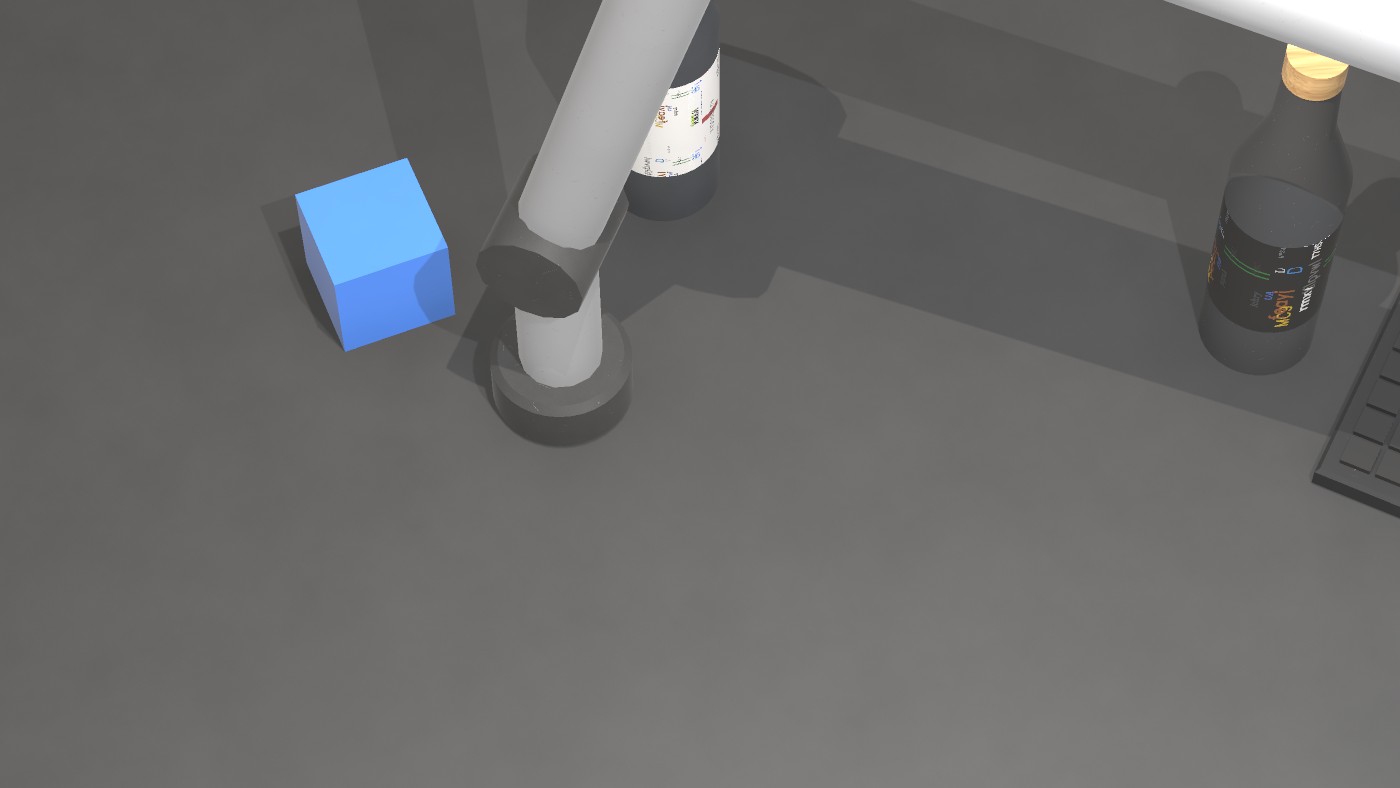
Check which of pixel (1314, 328) and pixel (633, 122) is farther from the camera.
pixel (1314, 328)
What's the distance to the bottle at (1279, 224) from the camera position?
1.73 meters
From where this photo was taken, how far away is the cube at (376, 254)?
1.81 meters
How far is pixel (47, 215) from me, looking through this camera?
1.90 meters
Please determine how far apart pixel (443, 182) and the cube at (376, 254) are.
0.11 meters
So how far away from us is pixel (209, 86) in this picture?
1.95 meters
Distance of pixel (633, 122) relative to the bottle at (1279, 224)?
0.34 meters
